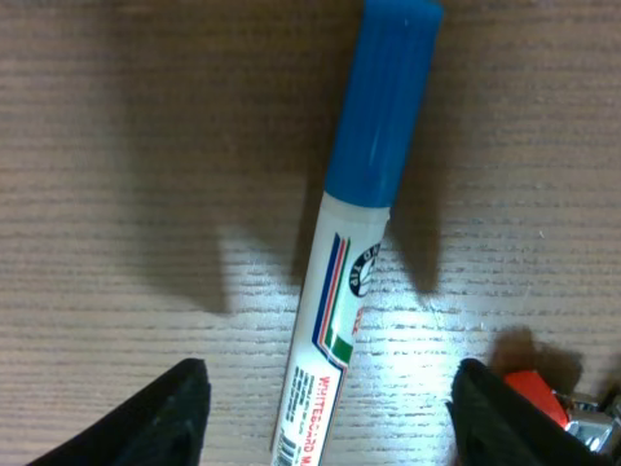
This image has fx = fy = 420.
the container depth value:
No container in view.
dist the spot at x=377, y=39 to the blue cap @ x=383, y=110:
1.2 cm.
